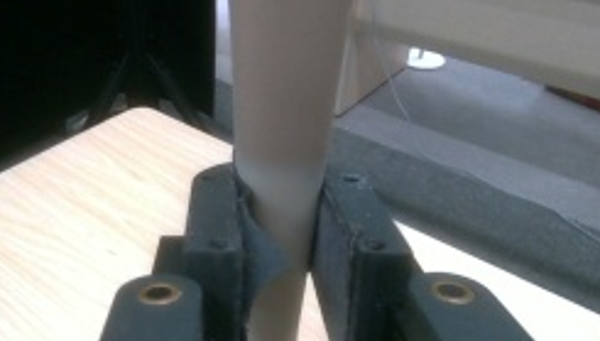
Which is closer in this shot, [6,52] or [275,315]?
[275,315]

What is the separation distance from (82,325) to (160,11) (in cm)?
118.1

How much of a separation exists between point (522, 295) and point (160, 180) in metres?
0.346

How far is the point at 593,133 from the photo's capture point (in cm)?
227.0

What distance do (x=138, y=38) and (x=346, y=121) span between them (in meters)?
1.059

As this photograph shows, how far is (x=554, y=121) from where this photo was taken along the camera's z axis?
91.39 inches

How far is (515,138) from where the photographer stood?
86.26 inches

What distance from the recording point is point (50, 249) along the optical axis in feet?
1.454

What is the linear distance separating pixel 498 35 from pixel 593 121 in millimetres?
865

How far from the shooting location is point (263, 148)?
8.7cm

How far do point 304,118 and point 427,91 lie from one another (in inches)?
96.89

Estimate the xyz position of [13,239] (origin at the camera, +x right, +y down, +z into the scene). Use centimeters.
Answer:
(-25.7, 6.2, 44.8)

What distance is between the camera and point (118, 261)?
43.9 centimetres

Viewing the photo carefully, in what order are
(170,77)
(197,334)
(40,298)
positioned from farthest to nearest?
(170,77)
(40,298)
(197,334)

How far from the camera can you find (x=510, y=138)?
2.188 m

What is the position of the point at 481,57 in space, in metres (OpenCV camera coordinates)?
(0.572, -0.362, 1.801)

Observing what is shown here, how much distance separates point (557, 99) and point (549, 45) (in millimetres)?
889

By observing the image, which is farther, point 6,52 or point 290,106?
point 6,52

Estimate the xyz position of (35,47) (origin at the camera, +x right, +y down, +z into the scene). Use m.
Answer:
(-0.591, -0.275, 1.121)

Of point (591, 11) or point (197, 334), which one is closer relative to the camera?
point (197, 334)

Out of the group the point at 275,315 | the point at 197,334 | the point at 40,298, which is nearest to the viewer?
the point at 197,334

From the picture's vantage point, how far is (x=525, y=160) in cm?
206.8

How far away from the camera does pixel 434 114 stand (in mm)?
2299
